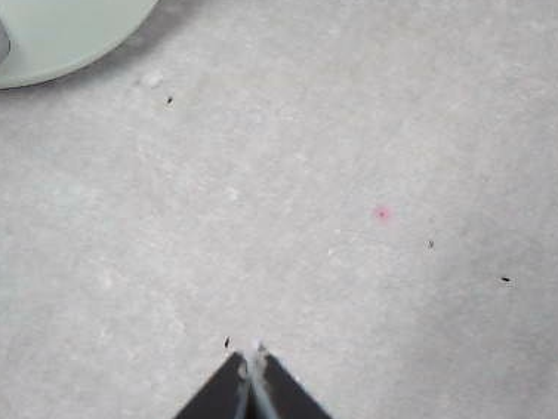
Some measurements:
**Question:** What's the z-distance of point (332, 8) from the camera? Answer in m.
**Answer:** 0.491 m

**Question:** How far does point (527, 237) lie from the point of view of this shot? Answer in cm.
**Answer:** 45.2 cm

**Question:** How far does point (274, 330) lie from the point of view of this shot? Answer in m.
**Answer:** 0.403 m

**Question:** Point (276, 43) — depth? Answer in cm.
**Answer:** 47.3 cm

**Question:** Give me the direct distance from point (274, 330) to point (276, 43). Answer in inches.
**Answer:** 8.0 in

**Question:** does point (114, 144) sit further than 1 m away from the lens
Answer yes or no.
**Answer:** no

